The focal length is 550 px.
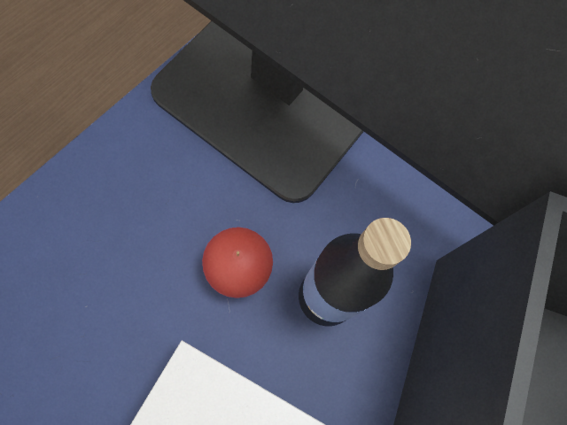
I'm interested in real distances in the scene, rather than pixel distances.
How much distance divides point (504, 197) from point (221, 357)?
0.983ft

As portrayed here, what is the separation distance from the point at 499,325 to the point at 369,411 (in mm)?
203

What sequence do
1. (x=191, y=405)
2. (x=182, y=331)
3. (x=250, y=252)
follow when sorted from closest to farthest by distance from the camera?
1. (x=191, y=405)
2. (x=250, y=252)
3. (x=182, y=331)

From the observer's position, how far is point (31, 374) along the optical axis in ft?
1.682

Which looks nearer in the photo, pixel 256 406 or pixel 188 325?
pixel 256 406

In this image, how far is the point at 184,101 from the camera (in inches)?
23.60

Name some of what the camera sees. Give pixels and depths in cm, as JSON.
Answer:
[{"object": "monitor", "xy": [390, 81], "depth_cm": 43.9}, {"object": "bottle", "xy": [353, 272], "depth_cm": 38.0}]

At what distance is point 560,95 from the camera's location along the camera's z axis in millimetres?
339

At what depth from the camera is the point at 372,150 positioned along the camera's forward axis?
0.612 meters

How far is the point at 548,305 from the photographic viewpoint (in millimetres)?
559

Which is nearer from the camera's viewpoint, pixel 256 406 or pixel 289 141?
pixel 256 406

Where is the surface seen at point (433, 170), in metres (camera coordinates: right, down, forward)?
(0.138, -0.039, 0.501)

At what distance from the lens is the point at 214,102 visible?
1.976 ft

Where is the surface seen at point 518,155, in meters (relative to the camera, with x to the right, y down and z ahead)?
(0.176, -0.043, 0.409)

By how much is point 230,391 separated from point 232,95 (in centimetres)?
31.7

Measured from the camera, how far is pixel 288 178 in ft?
1.912

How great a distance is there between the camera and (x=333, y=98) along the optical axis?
0.516m

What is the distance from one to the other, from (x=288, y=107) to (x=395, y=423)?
346 mm
